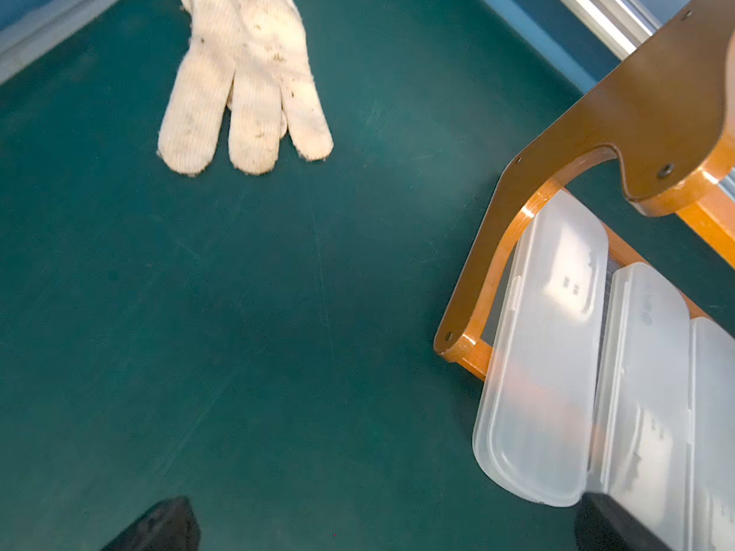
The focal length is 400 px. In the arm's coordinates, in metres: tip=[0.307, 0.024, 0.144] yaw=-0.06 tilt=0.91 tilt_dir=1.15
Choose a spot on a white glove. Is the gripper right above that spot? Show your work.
White glove: pixel (245, 60)
Where the gripper would land: (281, 468)
Error right in the image ≈ -0.046 m
Error up in the image ≈ 0.227 m
Image right, in the arm's axes = (cos(yaw), sin(yaw)) = (cos(-0.06), sin(-0.06)) = (0.998, -0.060)
Image up, in the arm's axes = (-sin(yaw), cos(yaw)) = (0.060, 0.998)
Move = error right * image right + error up * image up = -0.046 * (0.998, -0.060) + 0.227 * (0.060, 0.998) = (-0.032, 0.229) m
Target = tip + move = (0.307, 0.024) + (-0.032, 0.229) = (0.275, 0.253) m
Length of the move = sqrt((-0.032)^2 + 0.229^2) = 0.231 m
Lined up (within 0.02 m)? 0.231 >= 0.02, so no
